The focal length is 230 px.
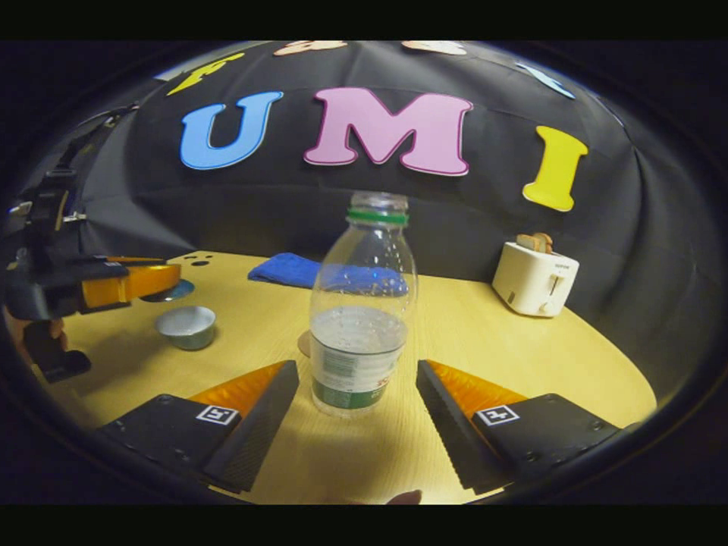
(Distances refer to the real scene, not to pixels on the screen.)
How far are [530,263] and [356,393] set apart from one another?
46.6cm

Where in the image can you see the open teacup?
[185,327]

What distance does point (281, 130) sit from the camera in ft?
1.419

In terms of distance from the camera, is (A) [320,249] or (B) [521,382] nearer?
(B) [521,382]

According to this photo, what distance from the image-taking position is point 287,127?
42.9 cm

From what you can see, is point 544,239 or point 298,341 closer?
point 298,341

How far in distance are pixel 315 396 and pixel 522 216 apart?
2.127ft

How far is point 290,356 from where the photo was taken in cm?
25.0

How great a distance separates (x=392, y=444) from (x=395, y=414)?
39 mm

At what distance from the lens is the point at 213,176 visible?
19.68 inches

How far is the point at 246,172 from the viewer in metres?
0.503

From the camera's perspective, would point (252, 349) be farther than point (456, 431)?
Yes

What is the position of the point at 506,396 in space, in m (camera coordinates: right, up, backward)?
(0.071, -0.066, -0.078)

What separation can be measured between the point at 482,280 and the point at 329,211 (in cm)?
48.2

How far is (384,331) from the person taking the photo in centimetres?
12.9

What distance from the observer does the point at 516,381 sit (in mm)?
216

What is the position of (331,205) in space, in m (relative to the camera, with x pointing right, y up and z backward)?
(-0.079, 0.193, -0.547)

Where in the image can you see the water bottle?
(362, 307)

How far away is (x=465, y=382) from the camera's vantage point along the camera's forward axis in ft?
0.336
